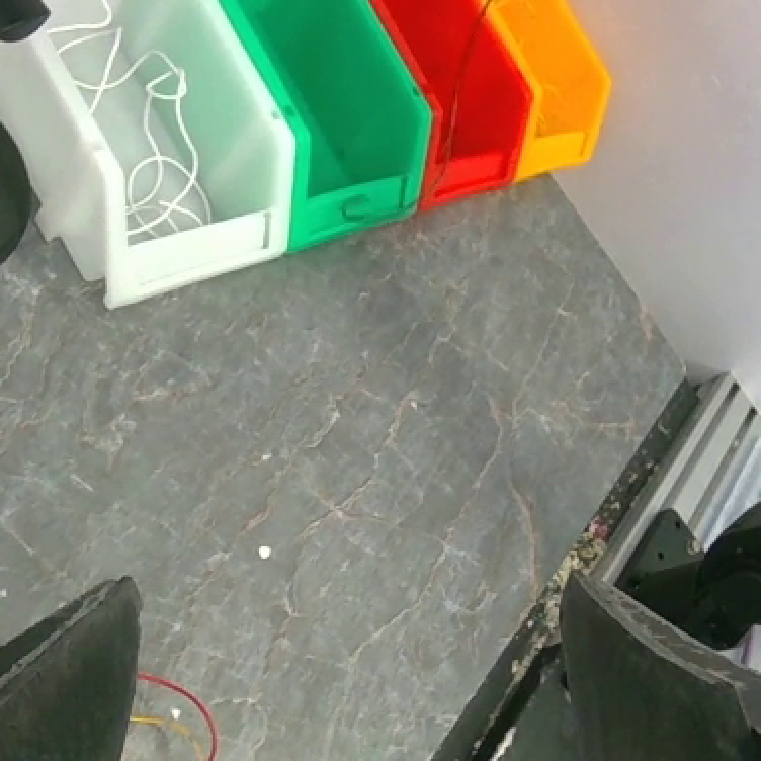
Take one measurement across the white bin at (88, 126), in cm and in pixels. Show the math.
Physical size: about 13.0 cm
Edges: (36, 188), (253, 67)
Apparent size = sqrt((253 - 36)^2 + (188 - 67)^2) = 248 px
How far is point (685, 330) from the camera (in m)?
0.803
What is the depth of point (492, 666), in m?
0.539
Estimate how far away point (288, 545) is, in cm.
47.9
